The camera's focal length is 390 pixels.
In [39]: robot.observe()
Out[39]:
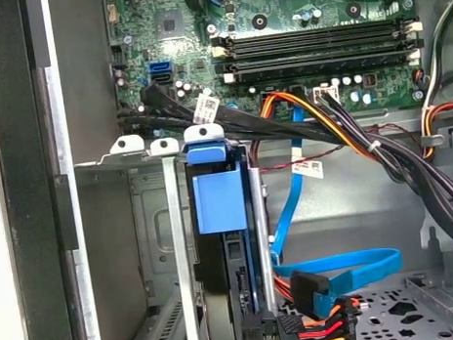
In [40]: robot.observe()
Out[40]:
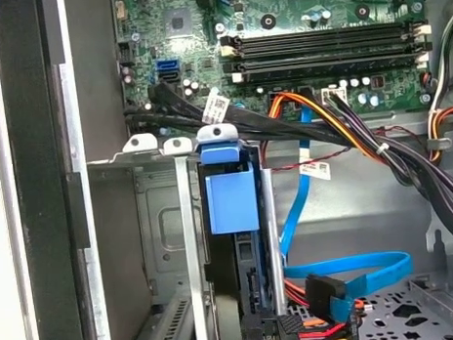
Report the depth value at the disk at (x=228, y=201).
Roughly 170 millimetres.
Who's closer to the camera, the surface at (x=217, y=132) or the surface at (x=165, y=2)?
The surface at (x=217, y=132).
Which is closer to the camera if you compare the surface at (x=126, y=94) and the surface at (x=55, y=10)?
The surface at (x=55, y=10).
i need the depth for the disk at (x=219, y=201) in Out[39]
Roughly 171 millimetres.
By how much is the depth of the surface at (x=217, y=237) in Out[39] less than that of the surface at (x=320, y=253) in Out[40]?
150 millimetres.
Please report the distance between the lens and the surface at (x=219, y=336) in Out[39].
Roughly 177 millimetres.
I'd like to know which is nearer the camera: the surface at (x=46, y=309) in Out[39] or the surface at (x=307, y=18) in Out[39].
The surface at (x=46, y=309) in Out[39].
